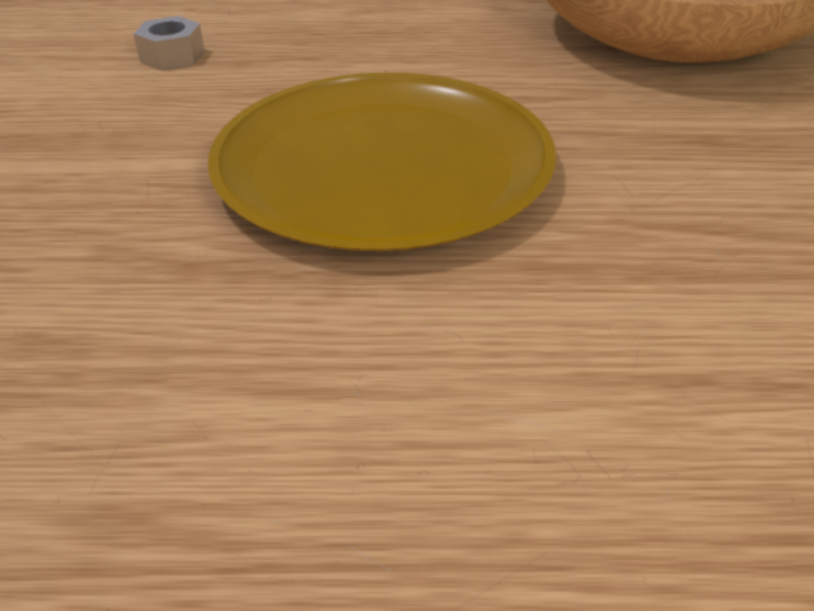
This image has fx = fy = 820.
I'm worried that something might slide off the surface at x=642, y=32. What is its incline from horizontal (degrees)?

59 deg

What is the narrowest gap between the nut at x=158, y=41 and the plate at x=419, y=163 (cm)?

8.0 cm

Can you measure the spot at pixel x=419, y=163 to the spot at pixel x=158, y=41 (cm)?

17.7 cm

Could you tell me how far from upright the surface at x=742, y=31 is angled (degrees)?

21 deg

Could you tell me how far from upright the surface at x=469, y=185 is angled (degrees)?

90 deg

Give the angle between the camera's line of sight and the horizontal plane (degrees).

40 deg

